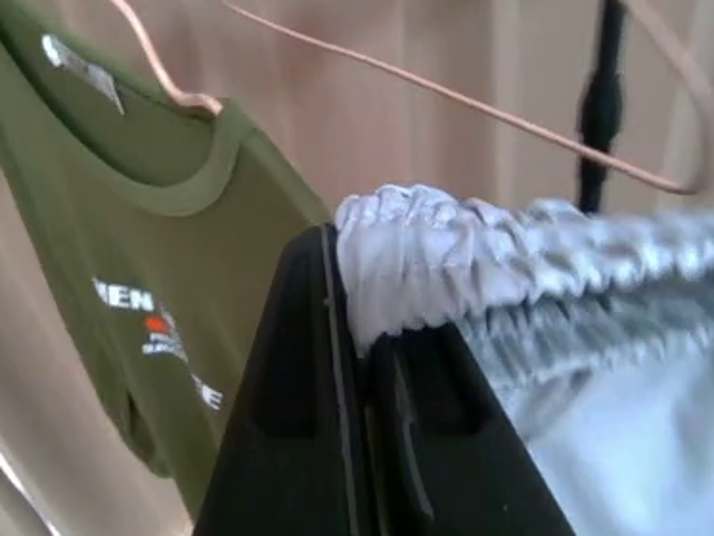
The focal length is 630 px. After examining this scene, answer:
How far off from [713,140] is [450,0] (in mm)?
497

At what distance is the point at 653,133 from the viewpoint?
894 millimetres

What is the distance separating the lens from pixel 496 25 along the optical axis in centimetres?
69.2

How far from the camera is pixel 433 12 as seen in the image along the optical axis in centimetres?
65.0

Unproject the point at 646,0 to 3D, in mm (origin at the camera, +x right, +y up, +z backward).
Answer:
(340, 318, -772)

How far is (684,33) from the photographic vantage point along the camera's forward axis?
2.717 feet

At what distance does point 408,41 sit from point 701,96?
49.0cm

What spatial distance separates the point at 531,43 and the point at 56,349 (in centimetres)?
63.1

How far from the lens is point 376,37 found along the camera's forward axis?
2.077ft

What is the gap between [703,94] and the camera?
2.962 feet

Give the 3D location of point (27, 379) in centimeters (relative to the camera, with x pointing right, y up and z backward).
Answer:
(-36.1, -12.3, -64.3)

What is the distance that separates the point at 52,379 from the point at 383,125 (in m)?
0.467

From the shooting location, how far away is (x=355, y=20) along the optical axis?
61.6cm

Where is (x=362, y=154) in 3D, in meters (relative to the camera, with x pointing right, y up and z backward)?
(0.004, 0.128, -0.701)

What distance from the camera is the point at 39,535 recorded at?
760mm

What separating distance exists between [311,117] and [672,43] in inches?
19.63

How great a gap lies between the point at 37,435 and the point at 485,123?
2.114ft

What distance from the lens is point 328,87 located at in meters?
0.641
